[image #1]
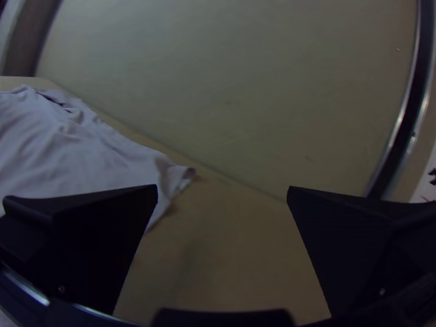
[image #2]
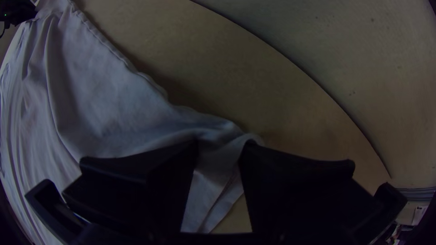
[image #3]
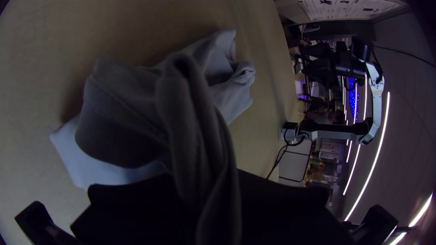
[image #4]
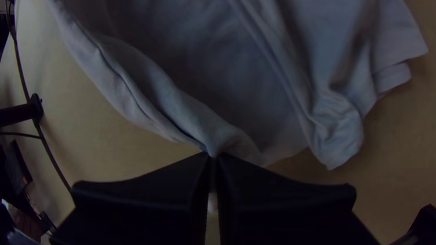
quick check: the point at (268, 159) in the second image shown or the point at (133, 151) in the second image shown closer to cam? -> point at (268, 159) in the second image shown
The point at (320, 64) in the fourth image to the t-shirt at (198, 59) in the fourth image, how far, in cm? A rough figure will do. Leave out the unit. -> 10
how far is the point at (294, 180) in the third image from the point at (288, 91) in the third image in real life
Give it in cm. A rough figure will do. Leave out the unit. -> 221
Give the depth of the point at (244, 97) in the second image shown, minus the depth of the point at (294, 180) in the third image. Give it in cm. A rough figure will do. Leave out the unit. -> -211
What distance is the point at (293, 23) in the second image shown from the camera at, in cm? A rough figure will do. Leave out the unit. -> 12
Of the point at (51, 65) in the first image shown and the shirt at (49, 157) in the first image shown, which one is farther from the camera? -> point at (51, 65) in the first image shown
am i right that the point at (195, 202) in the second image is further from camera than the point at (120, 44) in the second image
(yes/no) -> No.
